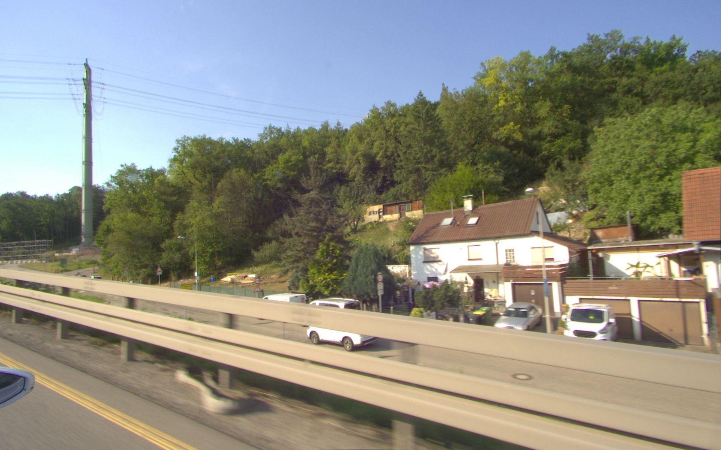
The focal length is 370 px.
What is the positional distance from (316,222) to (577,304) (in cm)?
2059

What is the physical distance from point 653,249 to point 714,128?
11.6m

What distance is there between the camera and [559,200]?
38302 millimetres

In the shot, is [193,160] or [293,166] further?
[293,166]

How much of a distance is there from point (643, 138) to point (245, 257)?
52897 mm

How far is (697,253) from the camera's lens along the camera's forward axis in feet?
77.7

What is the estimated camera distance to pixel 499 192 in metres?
45.5

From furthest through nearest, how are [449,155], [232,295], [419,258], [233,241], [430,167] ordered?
[233,241]
[449,155]
[430,167]
[232,295]
[419,258]

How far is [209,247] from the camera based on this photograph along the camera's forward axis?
55.8 m

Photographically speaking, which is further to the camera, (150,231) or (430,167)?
(150,231)

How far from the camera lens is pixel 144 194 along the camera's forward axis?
77081 mm

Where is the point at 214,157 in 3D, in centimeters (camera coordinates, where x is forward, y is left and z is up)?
(7333, 2911, 1430)

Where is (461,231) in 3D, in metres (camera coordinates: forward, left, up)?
(31.93, -8.72, 0.04)

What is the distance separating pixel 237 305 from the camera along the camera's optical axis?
37676 mm

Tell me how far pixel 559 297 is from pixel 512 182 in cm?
3431

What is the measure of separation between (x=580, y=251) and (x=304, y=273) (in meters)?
20.3

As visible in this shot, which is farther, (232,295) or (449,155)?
(449,155)

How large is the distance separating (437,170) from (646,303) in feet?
112

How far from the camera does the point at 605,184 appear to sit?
35193mm

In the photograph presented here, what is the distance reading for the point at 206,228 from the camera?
58113 millimetres

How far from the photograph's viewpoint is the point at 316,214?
32.6 metres

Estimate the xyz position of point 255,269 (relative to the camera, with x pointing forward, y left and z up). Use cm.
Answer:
(5339, 1529, -518)

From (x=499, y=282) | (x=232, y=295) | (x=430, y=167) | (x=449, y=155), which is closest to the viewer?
(x=499, y=282)
